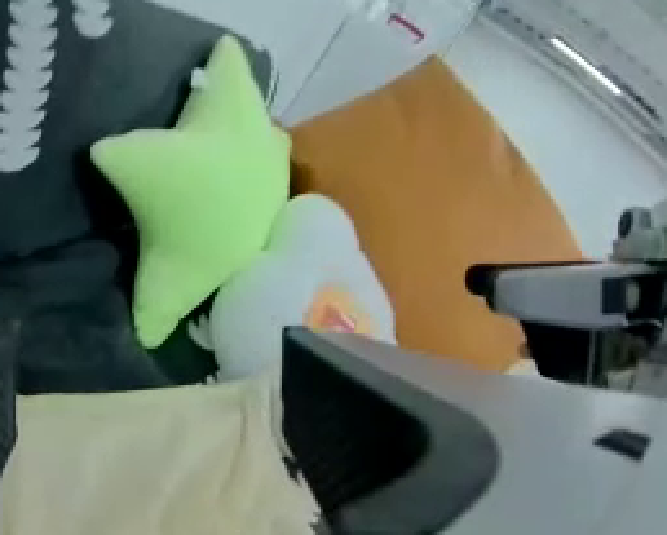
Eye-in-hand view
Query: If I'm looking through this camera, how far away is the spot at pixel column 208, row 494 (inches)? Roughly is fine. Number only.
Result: 12
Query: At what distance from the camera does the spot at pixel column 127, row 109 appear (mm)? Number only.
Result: 341
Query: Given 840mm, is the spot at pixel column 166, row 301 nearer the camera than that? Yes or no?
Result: yes
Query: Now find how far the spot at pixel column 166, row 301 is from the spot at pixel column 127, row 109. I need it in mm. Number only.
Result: 210
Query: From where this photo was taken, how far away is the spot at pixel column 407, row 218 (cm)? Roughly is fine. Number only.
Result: 63
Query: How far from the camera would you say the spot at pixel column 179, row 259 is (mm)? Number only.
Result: 388
